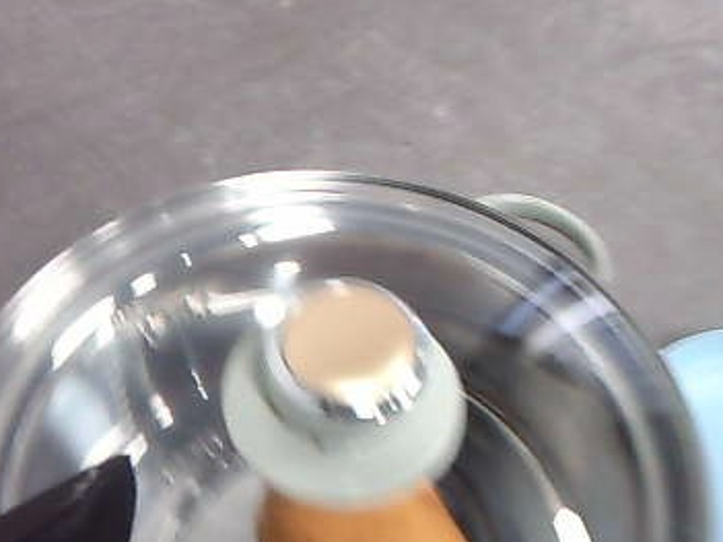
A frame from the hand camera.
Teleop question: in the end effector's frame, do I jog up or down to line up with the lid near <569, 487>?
down
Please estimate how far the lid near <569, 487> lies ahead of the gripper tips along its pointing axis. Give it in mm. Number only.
210
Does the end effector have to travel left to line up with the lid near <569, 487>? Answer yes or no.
no
